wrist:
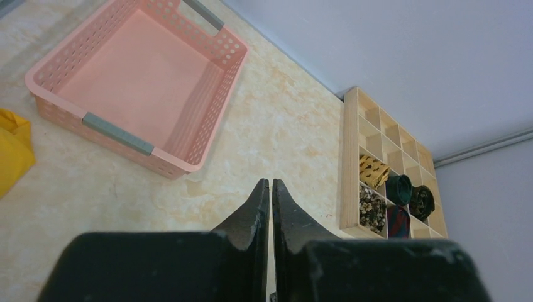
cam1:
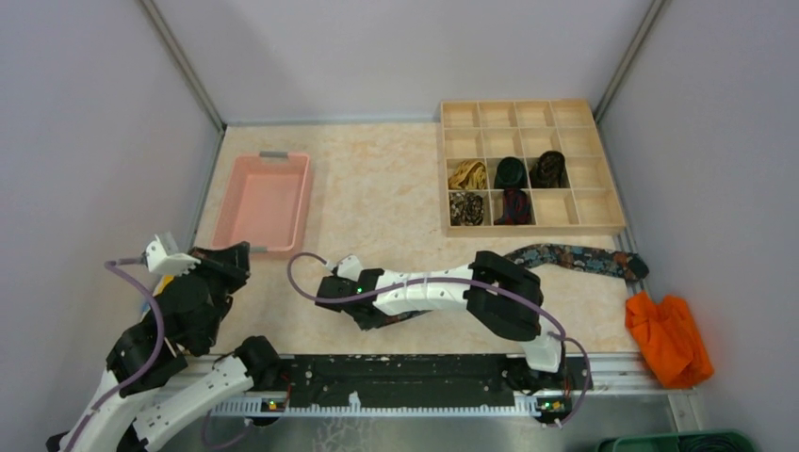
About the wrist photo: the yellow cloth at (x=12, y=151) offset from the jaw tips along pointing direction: 9.8 centimetres
